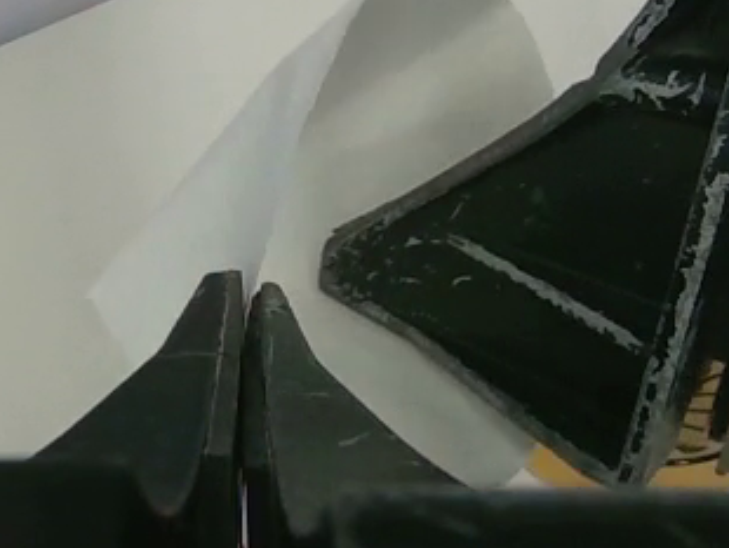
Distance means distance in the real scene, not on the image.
<question>Distance of the spot at pixel 723,292 relative to the spot at pixel 323,236? Round it.</question>
<answer>approx. 8 cm</answer>
<question>The spot at pixel 168,384 from the spot at pixel 607,29, distance? Round it.</question>
<answer>approx. 55 cm</answer>
<question>Distance from camera to the spot at pixel 723,292: does it exceed 30 cm? Reply YES or NO.</question>
<answer>NO</answer>
